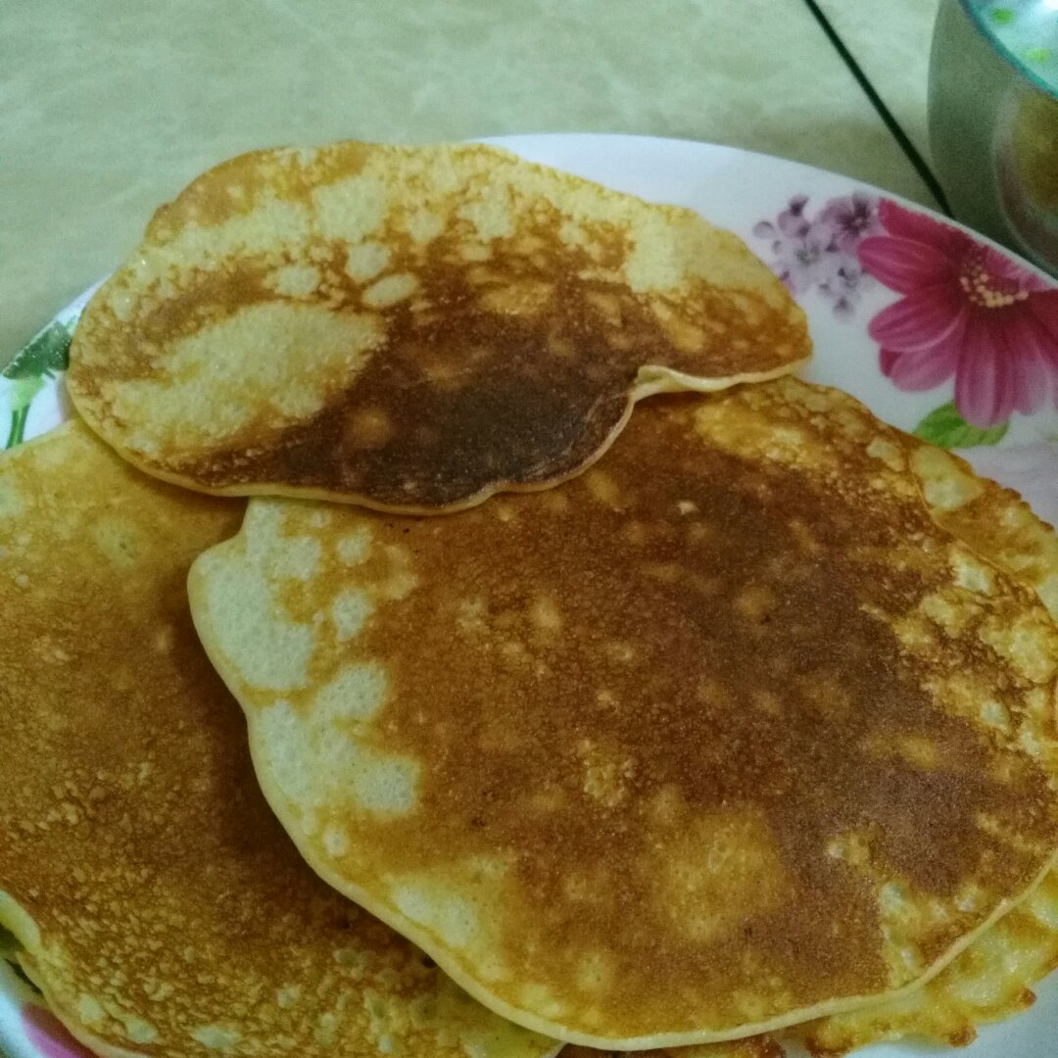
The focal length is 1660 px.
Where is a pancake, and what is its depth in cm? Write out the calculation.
Position in the image: (410, 328)
Endpoints: (72, 349), (792, 302)
Apparent size = sqrt((792 - 72)^2 + (349 - 302)^2) = 722 px
True size ≈ 13.5 cm
Depth = focal length * true size / apparent size = 1660 * 13.5 / 722 = 31.0 cm
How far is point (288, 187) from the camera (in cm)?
32.4
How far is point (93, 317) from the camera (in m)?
0.31
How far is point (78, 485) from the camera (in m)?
0.30
